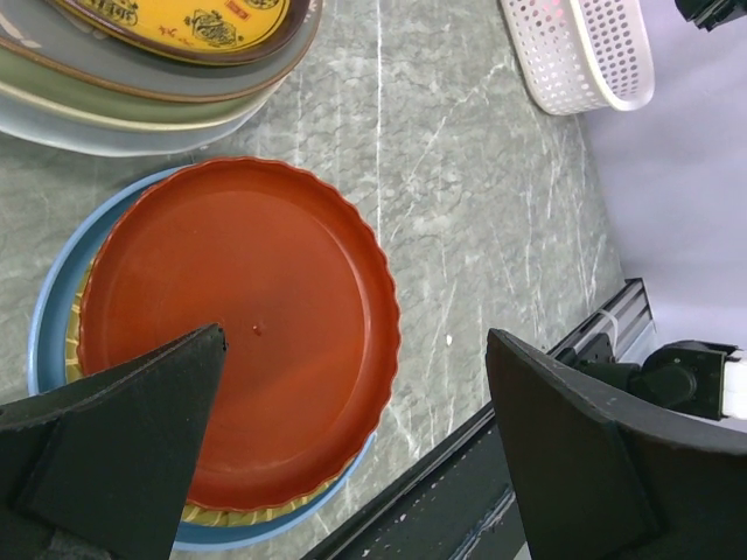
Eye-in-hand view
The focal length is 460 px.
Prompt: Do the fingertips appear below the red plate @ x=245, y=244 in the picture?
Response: Yes.

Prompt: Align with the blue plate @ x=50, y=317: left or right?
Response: Left.

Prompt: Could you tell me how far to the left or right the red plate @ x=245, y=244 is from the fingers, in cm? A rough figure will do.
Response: 6 cm left.

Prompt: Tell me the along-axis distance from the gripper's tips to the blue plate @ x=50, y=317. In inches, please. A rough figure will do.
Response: Around 1 in.

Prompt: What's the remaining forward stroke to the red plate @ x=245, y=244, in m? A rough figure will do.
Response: Around 0.09 m.

